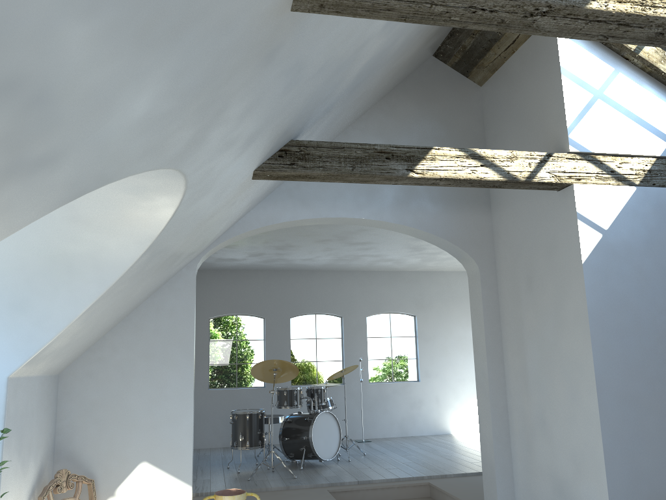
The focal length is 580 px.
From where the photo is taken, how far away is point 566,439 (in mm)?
4315

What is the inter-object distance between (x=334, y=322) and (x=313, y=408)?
2299 millimetres

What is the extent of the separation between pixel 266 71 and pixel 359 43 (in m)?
0.96

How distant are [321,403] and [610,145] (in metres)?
5.15

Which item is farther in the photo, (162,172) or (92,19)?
(162,172)

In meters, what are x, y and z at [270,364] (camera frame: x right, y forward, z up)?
(-0.80, 7.34, -1.46)

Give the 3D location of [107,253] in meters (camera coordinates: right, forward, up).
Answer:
(-1.30, 3.32, -0.02)

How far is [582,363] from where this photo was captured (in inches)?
163

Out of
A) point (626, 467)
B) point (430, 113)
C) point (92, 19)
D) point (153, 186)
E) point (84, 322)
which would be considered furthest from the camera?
point (430, 113)

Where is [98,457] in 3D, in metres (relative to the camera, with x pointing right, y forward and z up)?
(-1.79, 4.42, -1.59)

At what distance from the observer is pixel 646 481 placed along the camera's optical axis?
3.94 metres

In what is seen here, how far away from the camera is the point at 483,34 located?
511 cm

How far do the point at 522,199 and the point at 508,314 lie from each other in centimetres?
104

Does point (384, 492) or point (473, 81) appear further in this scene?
point (384, 492)

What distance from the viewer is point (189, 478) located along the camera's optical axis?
4.52m

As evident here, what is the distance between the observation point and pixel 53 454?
14.2 ft

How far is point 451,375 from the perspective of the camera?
10.5m

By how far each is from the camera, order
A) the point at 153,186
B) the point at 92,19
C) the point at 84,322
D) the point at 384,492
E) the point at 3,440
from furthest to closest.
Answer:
1. the point at 384,492
2. the point at 84,322
3. the point at 3,440
4. the point at 153,186
5. the point at 92,19

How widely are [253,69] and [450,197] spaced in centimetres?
349

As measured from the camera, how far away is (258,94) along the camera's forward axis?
2583 millimetres

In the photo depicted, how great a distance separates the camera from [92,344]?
177 inches

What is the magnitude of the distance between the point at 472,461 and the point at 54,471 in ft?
17.0

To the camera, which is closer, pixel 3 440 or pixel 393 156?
pixel 3 440
